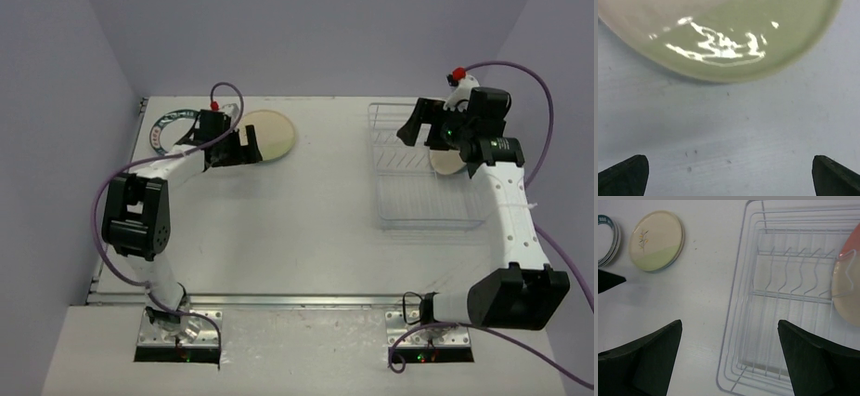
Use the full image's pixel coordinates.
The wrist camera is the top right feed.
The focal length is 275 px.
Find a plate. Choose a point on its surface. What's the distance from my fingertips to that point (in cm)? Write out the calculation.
Where the fingertips would meet: pixel (729, 161), depth ≈ 14.9 cm
Plate: pixel (723, 22), depth ≈ 19.9 cm
Ahead = object depth - fingertip depth = 19.9 - 14.9 = 5.0 cm
Right of the fingertips ≈ -0.6 cm
Down from the fingertips ≈ -9.5 cm
Distance = √(ahead² + right² + down²) = √(5.0² + (-0.6)² + (-9.5)²) = 10.8 cm
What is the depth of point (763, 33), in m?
0.210
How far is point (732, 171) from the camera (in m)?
0.239
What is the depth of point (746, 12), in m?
0.204
